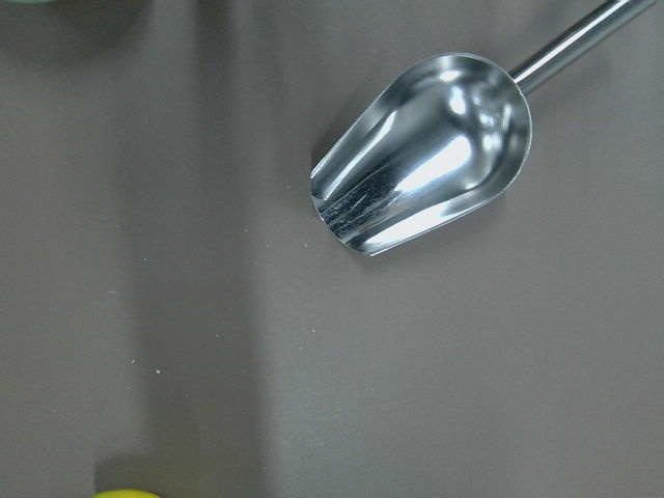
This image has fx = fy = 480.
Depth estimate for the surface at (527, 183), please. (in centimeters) 33.8 cm from the camera.
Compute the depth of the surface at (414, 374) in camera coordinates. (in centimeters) The surface at (414, 374) sits about 35.1 cm away.
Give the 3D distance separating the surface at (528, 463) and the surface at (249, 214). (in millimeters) Somewhere around 277 mm.
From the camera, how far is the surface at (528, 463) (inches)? The depth is 14.1 in.
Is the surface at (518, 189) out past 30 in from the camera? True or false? False
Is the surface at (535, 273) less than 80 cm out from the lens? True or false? True
